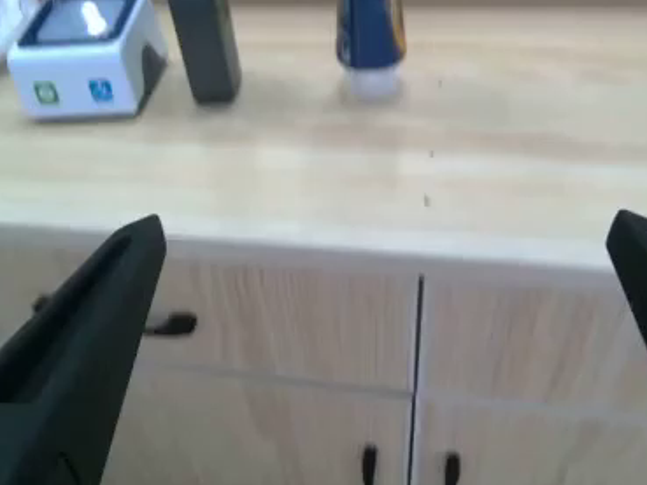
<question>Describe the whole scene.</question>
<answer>A pale wood-look counter sits above matching cabinets with dark handles. Along the back of the counter are a white device with a dark top, a dark upright block-shaped object and a blue container with a white cap. Black gripper fingers show at the left and right edges of the slightly blurry photo.</answer>
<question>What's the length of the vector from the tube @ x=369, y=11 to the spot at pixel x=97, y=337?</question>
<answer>~374 millimetres.</answer>
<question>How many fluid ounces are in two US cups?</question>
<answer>Two US cups are 16 US fluid ounces.</answer>
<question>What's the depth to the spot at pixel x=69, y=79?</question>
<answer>~468 millimetres.</answer>
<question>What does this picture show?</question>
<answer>It shows a few items on a light wood-look counter above cabinets, seen between two black gripper fingers.</answer>
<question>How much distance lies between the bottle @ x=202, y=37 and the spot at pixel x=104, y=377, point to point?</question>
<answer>~404 millimetres.</answer>
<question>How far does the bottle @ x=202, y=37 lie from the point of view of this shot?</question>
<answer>~450 millimetres.</answer>
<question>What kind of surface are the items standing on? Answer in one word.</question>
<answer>Counter</answer>
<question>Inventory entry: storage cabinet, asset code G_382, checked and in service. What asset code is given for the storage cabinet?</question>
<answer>G_382</answer>
